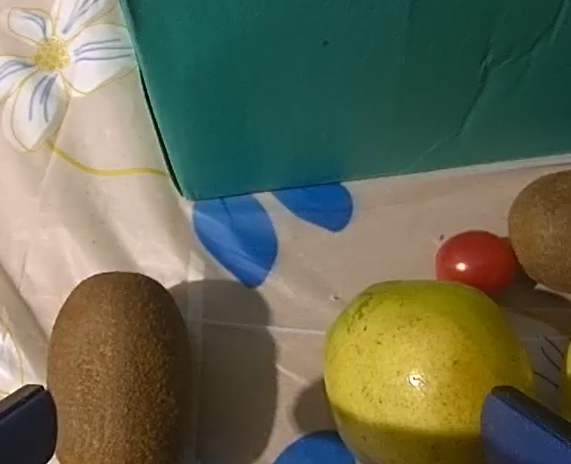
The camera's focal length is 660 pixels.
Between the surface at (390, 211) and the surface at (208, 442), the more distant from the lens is the surface at (390, 211).
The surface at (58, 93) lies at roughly twenty-eight centimetres from the camera.
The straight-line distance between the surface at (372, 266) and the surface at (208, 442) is eight centimetres.
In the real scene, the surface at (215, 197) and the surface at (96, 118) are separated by seven centimetres, point to point.
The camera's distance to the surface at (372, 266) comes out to twenty-three centimetres.
